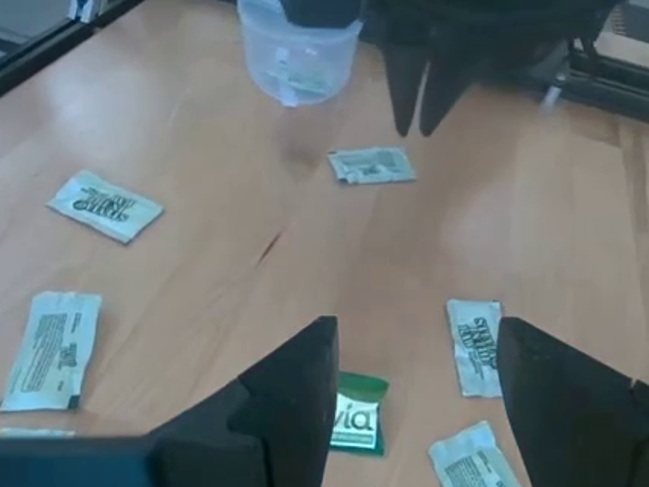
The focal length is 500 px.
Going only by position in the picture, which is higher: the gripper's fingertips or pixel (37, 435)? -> the gripper's fingertips
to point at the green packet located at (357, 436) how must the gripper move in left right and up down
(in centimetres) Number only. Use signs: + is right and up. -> (-1.7, -9.9)
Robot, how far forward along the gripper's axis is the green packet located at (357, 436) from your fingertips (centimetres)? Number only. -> 9.4
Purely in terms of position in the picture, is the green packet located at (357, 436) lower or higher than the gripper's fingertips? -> lower
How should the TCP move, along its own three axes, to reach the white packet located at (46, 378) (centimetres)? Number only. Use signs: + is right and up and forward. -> (-16.1, -7.2, 9.9)
